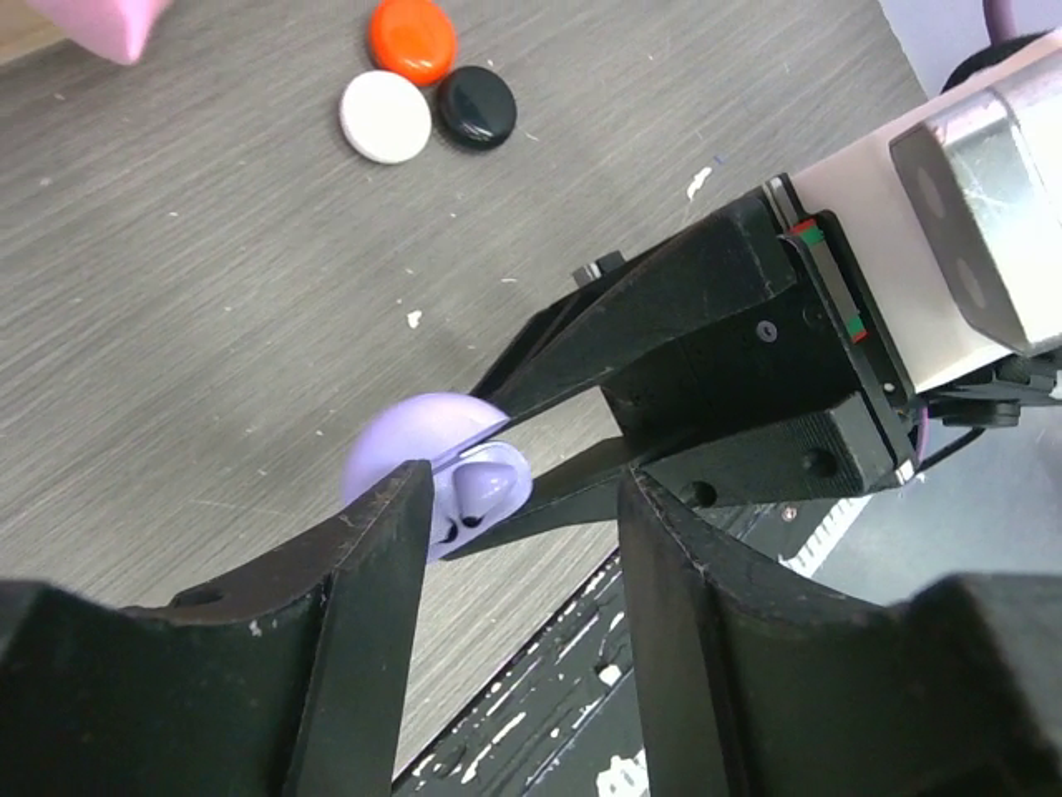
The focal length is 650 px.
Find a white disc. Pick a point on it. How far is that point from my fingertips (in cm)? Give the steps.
Where the fingertips would meet: pixel (521, 475), depth: about 14.9 cm
White disc: pixel (385, 115), depth: about 35.5 cm
Forward = object depth - fingertip depth = 35.5 - 14.9 = 20.6 cm
Right of the fingertips: about -7.8 cm
Down from the fingertips: about -17.4 cm
Total distance = sqrt(forward^2 + right^2 + down^2) = sqrt(20.6^2 + (-7.8)^2 + (-17.4)^2) = 28.1 cm
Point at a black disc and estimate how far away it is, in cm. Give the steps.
Pixel: (477, 103)
Edge pixels: (477, 67), (477, 148)
Size in the image = 148 - 67 = 81 px
Physical size: about 4.7 cm
Distance from the camera = focal length * physical size / size in the image = 650 * 4.7 / 81 = 37.7 cm
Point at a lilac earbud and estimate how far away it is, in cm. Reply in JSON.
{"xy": [485, 480], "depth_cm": 17.3}
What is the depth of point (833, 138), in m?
0.524
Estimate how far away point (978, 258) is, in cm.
10.6
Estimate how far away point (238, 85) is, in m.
0.339
